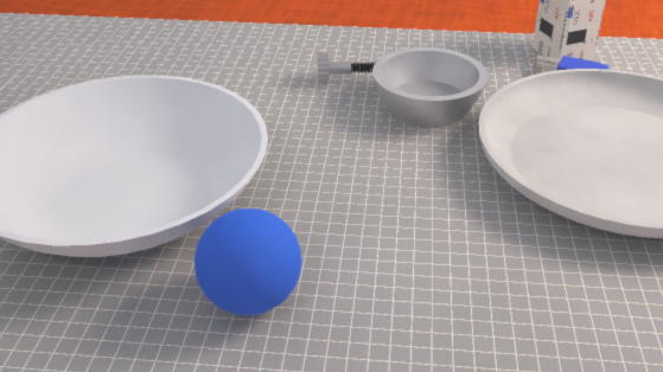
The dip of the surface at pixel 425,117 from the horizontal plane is 65°.
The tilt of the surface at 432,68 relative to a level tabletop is 68°.
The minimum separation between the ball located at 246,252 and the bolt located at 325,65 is 16.4 centimetres.
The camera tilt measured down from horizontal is 36°.
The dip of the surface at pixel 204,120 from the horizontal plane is 45°.
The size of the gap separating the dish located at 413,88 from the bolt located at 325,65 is 0.9 centimetres.
